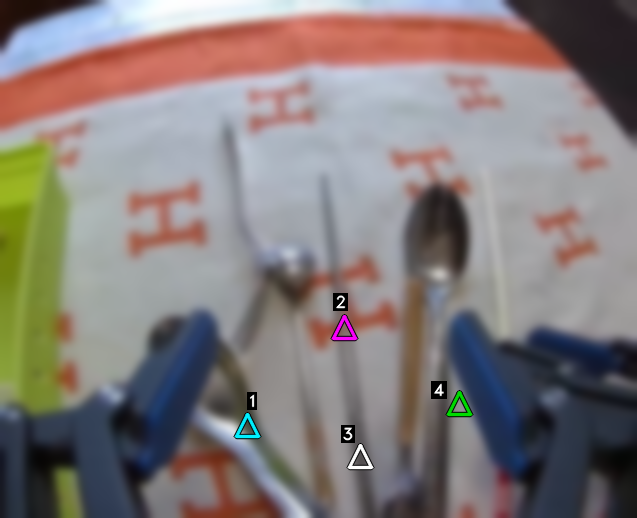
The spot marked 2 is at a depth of 7.7 inches.
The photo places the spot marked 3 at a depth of 6.7 inches.
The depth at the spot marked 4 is 7.3 inches.
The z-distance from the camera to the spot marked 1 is 6.7 inches.
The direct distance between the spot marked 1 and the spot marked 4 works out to 4.2 inches.
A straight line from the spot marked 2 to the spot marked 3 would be 2.6 inches long.
